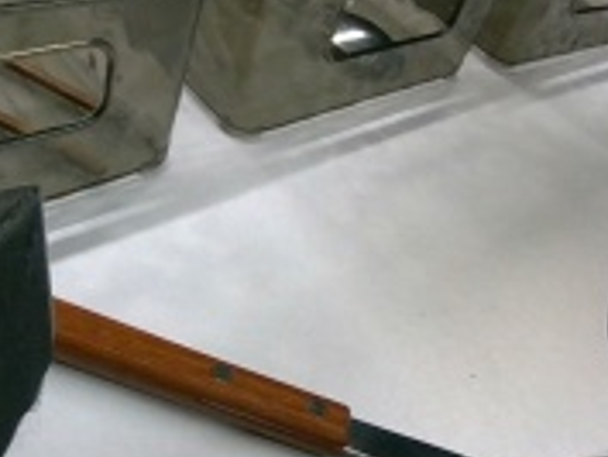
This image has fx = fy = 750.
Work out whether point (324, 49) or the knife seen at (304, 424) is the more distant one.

Point (324, 49) is the more distant one.

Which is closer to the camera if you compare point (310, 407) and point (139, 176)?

The nearer one is point (310, 407).

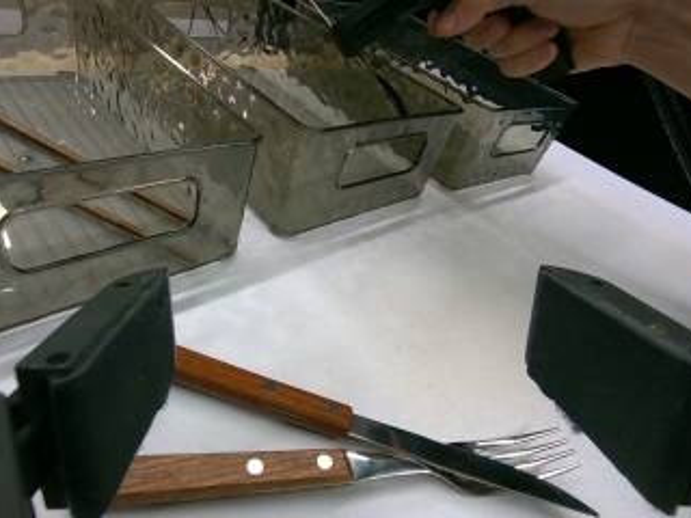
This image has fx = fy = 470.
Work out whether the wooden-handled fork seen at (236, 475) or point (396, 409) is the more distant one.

Point (396, 409) is the more distant one.

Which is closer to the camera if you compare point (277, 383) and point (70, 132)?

The nearer one is point (277, 383).

